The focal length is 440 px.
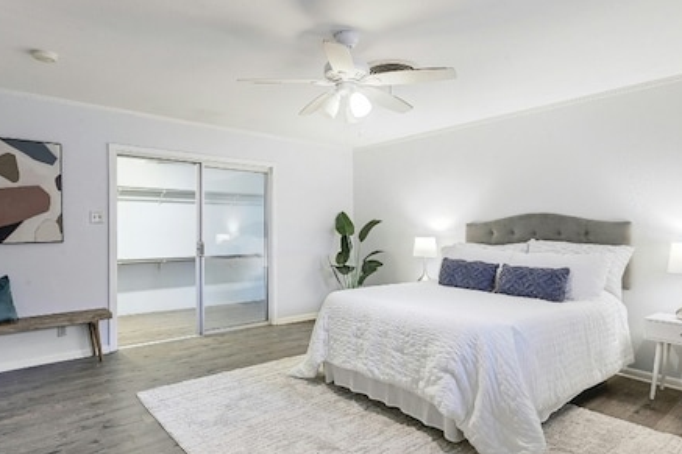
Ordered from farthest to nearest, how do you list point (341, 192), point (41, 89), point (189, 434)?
point (341, 192) > point (41, 89) > point (189, 434)

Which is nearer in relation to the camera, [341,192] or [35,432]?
[35,432]

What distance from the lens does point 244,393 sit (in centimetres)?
319

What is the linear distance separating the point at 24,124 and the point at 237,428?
3311 millimetres

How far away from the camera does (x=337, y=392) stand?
3.24 metres

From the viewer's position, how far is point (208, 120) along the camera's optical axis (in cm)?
484

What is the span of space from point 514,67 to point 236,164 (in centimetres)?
327

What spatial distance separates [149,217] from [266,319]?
2415mm

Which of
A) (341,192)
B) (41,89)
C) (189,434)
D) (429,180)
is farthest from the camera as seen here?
(341,192)

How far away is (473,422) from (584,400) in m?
1.42

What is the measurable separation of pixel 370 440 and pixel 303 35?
8.07 ft

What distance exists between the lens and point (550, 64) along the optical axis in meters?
3.25

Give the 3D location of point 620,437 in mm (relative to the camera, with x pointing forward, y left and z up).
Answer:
(2577, -1663, -1262)

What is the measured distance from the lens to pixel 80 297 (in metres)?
4.10

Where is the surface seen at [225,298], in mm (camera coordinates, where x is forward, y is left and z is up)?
(5398, 1459, -914)

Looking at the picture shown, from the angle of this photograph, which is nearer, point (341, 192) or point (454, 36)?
point (454, 36)

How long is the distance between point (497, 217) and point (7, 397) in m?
4.66

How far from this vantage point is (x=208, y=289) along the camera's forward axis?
518 cm

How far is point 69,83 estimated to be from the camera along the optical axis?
360cm

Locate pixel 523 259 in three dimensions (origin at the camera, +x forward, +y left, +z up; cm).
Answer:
(384, -159, -30)

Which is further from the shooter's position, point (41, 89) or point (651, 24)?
point (41, 89)

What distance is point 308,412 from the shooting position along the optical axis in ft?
9.42

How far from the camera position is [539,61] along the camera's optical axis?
3193mm
